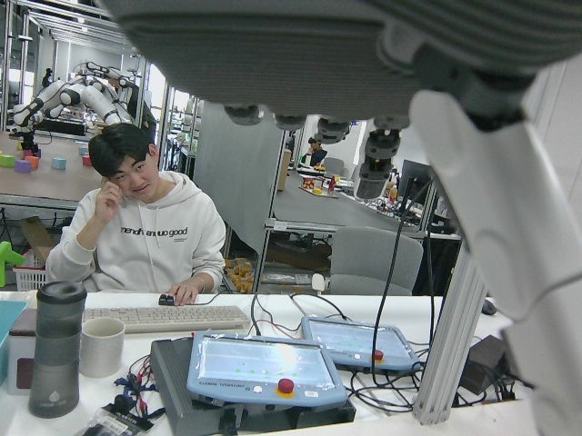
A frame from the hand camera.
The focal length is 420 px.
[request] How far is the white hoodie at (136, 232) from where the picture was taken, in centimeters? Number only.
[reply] 145.1
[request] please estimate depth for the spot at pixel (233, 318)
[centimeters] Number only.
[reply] 115.5
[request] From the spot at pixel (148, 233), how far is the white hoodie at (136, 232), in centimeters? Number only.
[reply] 3.9
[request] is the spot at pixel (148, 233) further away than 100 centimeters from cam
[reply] Yes.
